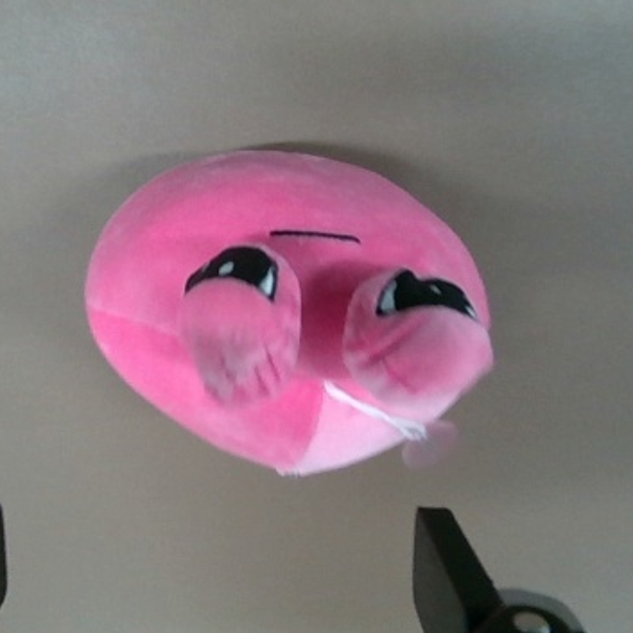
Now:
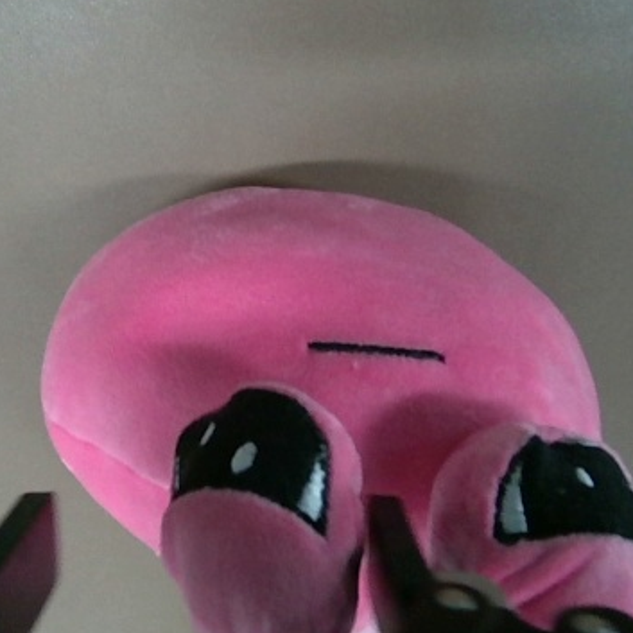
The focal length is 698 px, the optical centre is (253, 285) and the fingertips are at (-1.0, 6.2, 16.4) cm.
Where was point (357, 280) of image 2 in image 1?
[303, 195]
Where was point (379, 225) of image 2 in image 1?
[322, 168]
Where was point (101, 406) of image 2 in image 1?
[132, 288]
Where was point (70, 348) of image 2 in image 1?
[109, 255]
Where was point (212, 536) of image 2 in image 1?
[207, 301]
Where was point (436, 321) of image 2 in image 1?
[355, 219]
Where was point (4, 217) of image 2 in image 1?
[50, 187]
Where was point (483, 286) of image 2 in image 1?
[390, 203]
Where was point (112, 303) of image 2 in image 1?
[139, 221]
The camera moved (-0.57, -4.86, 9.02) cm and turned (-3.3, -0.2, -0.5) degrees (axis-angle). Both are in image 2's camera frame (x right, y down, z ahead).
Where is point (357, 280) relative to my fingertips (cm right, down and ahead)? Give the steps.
Match in image 1: (303, 195)
Lens distortion: small
Corrected for the turn = (303, 195) rotated by (3.3, 0.2, 0.5) degrees = (307, 154)
Parallax in y = 154 - 280 = -126 px
Pixels from centre = 154 - 285 = -131 px
Depth = (focal length * move down - pixels from centre * move ahead) / parallax = (698 * (-4.86) - (-131) * 9.02) / (-126) = (-3392.28 - (-1181.62)) / (-126) = -2210.66 / (-126) = 17.5 cm
Right of the camera = (x - centre x) * depth / focal length = (357 - 253) * 17.5 / 698 = 2.6 cm
Down from the camera = (y - centre y) * depth / focal length = (280 - 285) * 17.5 / 698 = -0.1 cm
Offset = (right, down, depth) - fingertips = (2.6, -0.1, 17.5) - (-1.0, 6.2, 16.4) = (3.6, -6.3, 1.1) cm
Between the fingers? no
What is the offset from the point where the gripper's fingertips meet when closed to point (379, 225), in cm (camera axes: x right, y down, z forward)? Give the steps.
Match in image 1: (322, 168)
Lens distortion: small
Corrected for the turn = (322, 168) rotated by (3.3, 0.2, 0.5) degrees = (326, 127)
Parallax in y = 127 - 225 = -98 px
Pixels from centre = 127 - 285 = -158 px
Depth = (focal length * move down - pixels from centre * move ahead) / parallax = (698 * (-4.86) - (-158) * 9.02) / (-98) = (-3392.28 - (-1425.16)) / (-98) = -1967.12 / (-98) = 20.1 cm
Right of the camera = (x - centre x) * depth / focal length = (379 - 253) * 20.1 / 698 = 3.6 cm
Down from the camera = (y - centre y) * depth / focal length = (225 - 285) * 20.1 / 698 = -1.7 cm
Offset = (right, down, depth) - fingertips = (3.6, -1.7, 20.1) - (-1.0, 6.2, 16.4) = (4.6, -7.9, 3.7) cm
Between the fingers? no
